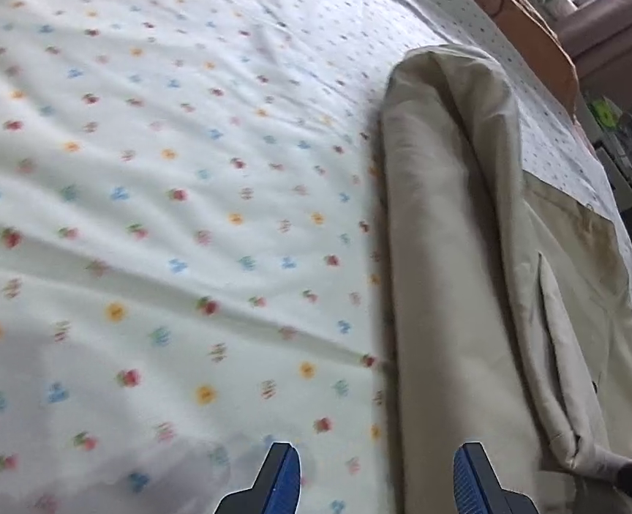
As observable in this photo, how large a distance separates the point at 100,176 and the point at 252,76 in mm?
139

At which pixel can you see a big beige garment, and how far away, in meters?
(445, 283), 0.224 meters

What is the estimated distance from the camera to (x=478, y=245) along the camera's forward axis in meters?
0.25

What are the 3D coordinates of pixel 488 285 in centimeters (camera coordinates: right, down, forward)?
(9.3, 1.4, 23.4)

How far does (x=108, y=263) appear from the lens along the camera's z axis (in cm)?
16.6

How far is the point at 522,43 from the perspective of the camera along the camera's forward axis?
0.74 metres

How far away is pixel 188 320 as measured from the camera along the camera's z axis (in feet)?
0.57

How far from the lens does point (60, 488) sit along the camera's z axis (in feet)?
0.38

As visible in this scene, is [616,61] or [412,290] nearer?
[412,290]

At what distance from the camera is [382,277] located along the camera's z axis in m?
0.26

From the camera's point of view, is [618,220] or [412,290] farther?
[618,220]

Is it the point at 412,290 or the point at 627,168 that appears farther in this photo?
the point at 627,168

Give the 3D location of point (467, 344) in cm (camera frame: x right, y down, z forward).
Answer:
(7.2, 4.1, 20.4)

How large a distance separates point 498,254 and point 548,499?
0.14 meters

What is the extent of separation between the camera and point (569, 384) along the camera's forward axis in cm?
21.2

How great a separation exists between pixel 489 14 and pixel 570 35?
1.03 m

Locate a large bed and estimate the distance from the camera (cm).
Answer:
(42,137), 17.0 cm

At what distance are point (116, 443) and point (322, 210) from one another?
0.539ft

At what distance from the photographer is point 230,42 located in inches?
11.28
